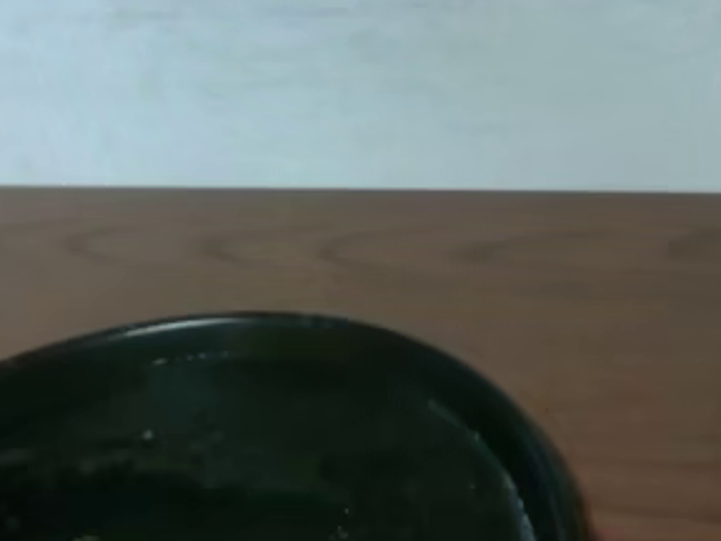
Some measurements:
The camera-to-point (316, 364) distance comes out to 0.435 metres.
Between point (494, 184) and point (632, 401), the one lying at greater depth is point (494, 184).
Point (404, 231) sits 0.581 metres from the camera.
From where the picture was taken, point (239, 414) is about 0.413 metres away.
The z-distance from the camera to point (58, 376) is 0.453 metres.
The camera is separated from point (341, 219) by 0.614 metres.
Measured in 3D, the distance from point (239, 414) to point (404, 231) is 0.215 metres.
